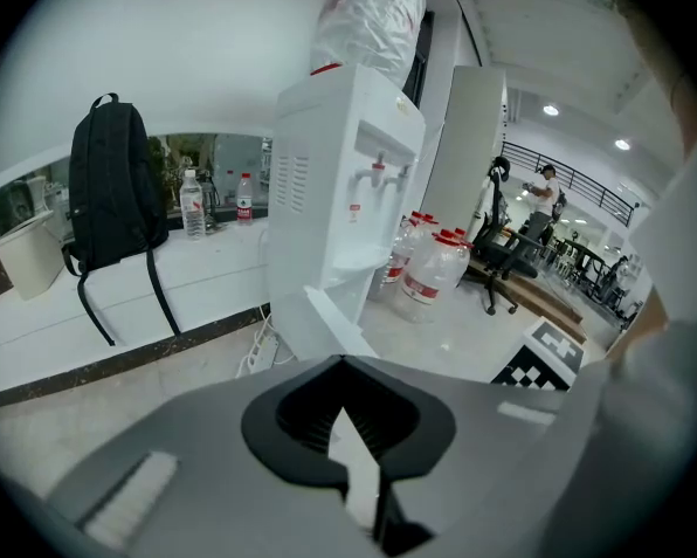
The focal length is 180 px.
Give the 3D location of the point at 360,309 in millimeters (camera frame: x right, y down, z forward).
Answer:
(52, 130, 743)

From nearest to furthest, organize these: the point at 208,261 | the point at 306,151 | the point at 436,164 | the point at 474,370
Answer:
1. the point at 306,151
2. the point at 208,261
3. the point at 474,370
4. the point at 436,164

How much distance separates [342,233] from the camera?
39.0cm

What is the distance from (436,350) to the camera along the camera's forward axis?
82.0 cm

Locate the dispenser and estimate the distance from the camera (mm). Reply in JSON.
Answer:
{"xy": [349, 172], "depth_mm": 276}

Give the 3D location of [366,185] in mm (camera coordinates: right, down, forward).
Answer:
(42, -213, 370)

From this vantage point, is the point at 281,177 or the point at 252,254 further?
the point at 252,254

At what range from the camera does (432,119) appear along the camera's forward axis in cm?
106.6

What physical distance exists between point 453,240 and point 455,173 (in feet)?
2.656

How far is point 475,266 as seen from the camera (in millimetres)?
1558

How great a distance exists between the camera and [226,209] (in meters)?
0.641

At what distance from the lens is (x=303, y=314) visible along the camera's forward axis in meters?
0.469

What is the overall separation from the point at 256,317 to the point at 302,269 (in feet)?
1.529

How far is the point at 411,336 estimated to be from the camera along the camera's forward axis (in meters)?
0.873

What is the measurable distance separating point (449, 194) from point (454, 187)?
6.7cm

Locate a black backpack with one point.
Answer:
(114, 172)

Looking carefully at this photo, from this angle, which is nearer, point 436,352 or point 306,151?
point 306,151

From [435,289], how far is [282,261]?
2.352 ft

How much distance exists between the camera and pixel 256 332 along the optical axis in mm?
689
